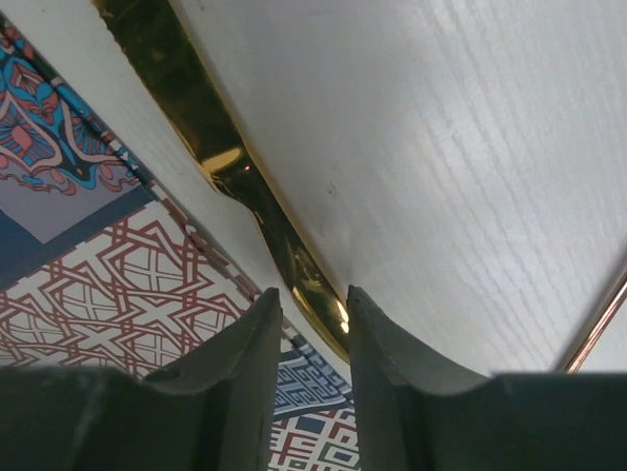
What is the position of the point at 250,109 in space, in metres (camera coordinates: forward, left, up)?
(0.119, 0.018, 0.036)

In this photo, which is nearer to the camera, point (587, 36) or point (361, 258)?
point (587, 36)

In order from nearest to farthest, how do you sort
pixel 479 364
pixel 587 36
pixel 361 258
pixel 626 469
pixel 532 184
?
pixel 626 469
pixel 587 36
pixel 532 184
pixel 361 258
pixel 479 364

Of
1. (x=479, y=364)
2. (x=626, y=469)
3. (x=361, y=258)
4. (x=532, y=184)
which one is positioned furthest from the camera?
(x=479, y=364)

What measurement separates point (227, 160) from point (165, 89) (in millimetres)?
26

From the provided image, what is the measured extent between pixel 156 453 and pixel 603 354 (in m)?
0.188

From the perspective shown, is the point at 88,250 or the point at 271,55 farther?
the point at 88,250

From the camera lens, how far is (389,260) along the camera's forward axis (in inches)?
5.81

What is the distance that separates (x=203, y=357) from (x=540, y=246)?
117 mm

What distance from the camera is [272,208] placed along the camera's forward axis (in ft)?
0.449

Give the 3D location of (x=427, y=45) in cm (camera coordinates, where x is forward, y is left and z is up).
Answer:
(10.6, -2.9, 4.9)

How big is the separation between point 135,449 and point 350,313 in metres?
0.092

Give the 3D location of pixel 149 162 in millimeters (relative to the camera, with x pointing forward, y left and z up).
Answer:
(131, 52, 23)

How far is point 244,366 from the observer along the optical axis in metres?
0.079

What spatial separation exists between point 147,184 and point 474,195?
10.6cm

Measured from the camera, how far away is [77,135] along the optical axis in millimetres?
125

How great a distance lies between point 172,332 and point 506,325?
0.457 ft

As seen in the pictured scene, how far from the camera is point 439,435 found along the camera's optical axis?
1.85 inches

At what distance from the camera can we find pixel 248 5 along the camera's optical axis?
0.104 meters

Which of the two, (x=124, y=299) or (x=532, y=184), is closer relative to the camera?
(x=532, y=184)

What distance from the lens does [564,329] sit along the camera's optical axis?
16.1 cm

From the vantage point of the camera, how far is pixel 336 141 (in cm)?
12.3

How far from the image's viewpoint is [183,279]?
156mm
